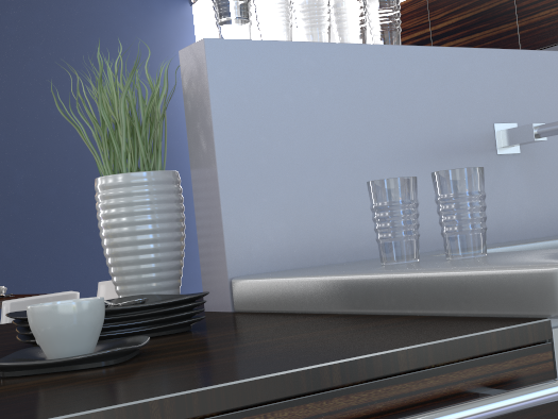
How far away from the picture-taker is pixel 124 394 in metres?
0.75

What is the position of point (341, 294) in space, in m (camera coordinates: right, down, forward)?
(0.08, 0.11, 1.25)

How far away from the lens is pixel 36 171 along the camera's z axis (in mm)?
7874

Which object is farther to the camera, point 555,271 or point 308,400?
point 555,271

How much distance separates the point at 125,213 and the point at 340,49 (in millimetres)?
472

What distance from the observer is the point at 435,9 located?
612cm

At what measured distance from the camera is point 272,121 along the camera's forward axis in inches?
63.0

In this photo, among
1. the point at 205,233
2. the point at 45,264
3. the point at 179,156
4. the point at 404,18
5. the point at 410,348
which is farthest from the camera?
the point at 179,156

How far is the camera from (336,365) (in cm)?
79

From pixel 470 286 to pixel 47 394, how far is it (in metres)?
0.46

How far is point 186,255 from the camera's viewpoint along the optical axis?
27.8 feet

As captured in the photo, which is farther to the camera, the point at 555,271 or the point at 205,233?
the point at 205,233

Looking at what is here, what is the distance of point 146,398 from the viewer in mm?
718

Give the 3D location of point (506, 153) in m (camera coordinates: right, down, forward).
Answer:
(0.46, -0.11, 1.86)

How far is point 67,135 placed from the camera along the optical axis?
26.3 ft

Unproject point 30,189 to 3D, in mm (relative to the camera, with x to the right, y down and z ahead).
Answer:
(-1986, -158, 7837)

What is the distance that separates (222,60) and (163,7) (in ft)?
23.6

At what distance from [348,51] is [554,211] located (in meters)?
0.58

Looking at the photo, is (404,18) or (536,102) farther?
(404,18)

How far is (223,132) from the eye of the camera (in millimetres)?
1554

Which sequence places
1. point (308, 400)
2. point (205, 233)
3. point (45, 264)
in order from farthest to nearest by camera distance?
point (45, 264) > point (205, 233) > point (308, 400)

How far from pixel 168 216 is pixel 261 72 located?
0.29 metres

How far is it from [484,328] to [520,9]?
4.87 metres
